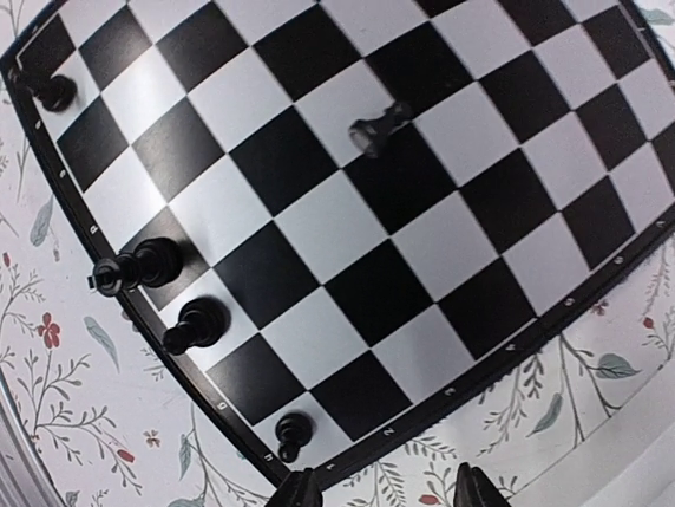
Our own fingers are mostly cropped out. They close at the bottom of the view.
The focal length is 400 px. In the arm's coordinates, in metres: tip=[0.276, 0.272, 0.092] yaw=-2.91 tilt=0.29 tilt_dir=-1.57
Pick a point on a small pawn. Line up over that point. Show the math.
Small pawn: pixel (203, 318)
Where the gripper would land: (371, 382)
Offset right in the picture ≈ -0.064 m
Offset up in the picture ≈ 0.030 m
Picture right, in the arm's axes = (cos(yaw), sin(yaw)) = (cos(-2.91), sin(-2.91)) = (-0.973, -0.230)
Picture up, in the arm's axes = (-sin(yaw), cos(yaw)) = (0.230, -0.973)
Move = offset right × picture right + offset up × picture up = -0.064 × (-0.973, -0.230) + 0.030 × (0.230, -0.973) = (0.069, -0.014) m
New position = tip + move = (0.276, 0.272) + (0.069, -0.014) = (0.345, 0.258) m
Length of the move = √(0.069² + (-0.014)²) = 0.070 m
Lined up before the move (within 0.02 m)? 0.070 ≥ 0.02, so no
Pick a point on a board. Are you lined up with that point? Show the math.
Board: pixel (390, 283)
Where the gripper would land: (371, 382)
Offset right in the picture ≈ 0.009 m
Offset up in the picture ≈ 0.041 m
Picture right, in the arm's axes = (cos(yaw), sin(yaw)) = (cos(-2.91), sin(-2.91)) = (-0.973, -0.230)
Picture up, in the arm's axes = (-sin(yaw), cos(yaw)) = (0.230, -0.973)
Move = offset right × picture right + offset up × picture up = 0.009 × (-0.973, -0.230) + 0.041 × (0.230, -0.973) = (0.001, -0.042) m
New position = tip + move = (0.276, 0.272) + (0.001, -0.042) = (0.277, 0.230) m
Length of the move = √(0.001² + (-0.042)²) = 0.042 m
Lined up (within 0.02 m)? 0.042 ≥ 0.02, so no
